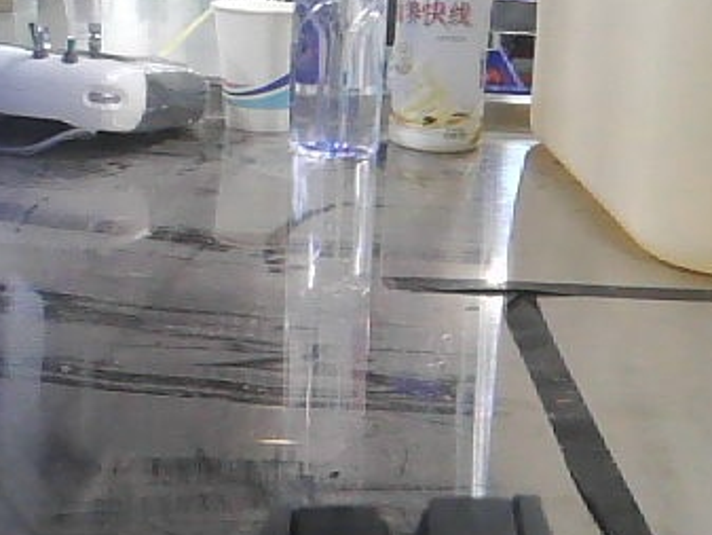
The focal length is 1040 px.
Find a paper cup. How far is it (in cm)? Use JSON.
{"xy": [250, 24], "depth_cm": 68.7}
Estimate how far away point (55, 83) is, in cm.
58.9
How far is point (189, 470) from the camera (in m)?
0.30
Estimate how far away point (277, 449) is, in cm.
31.2
